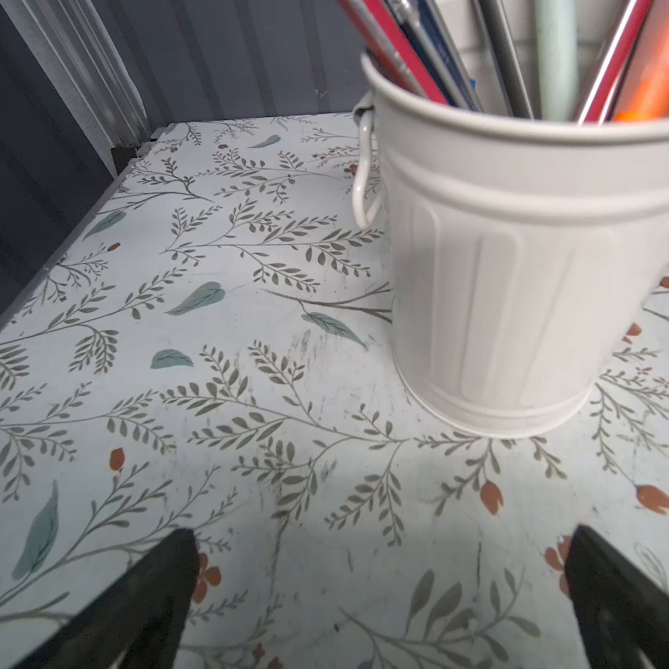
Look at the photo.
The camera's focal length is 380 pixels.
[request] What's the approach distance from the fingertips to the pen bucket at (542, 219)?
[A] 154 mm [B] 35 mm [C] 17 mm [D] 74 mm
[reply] [C] 17 mm
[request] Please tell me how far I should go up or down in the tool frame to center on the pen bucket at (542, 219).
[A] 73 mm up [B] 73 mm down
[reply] [A] 73 mm up
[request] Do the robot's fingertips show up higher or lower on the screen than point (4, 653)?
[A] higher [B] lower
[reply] [A] higher
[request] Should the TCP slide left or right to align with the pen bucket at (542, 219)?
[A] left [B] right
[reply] [B] right
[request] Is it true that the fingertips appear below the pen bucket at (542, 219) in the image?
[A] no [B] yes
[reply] [B] yes
